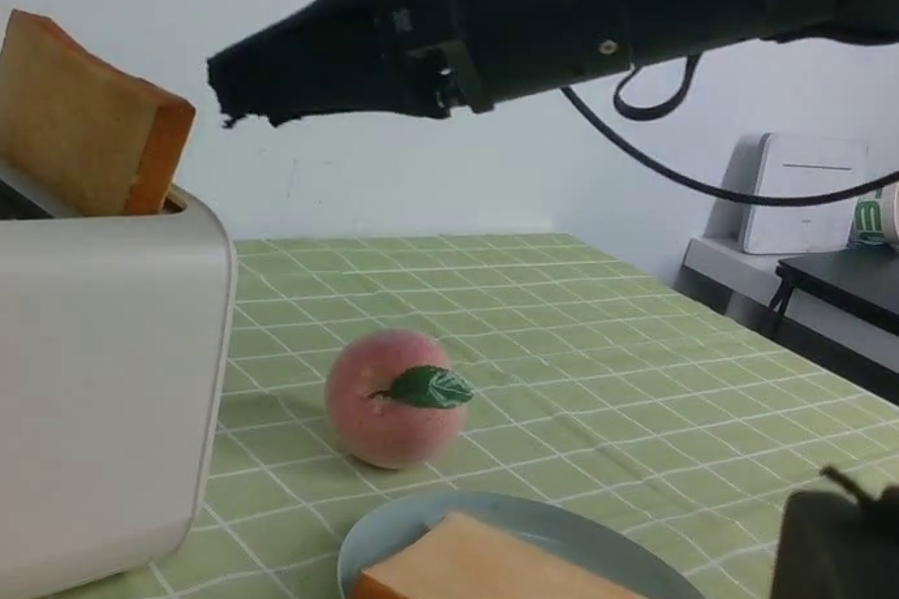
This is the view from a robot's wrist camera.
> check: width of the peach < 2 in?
No
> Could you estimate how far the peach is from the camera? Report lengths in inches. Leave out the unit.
24.5
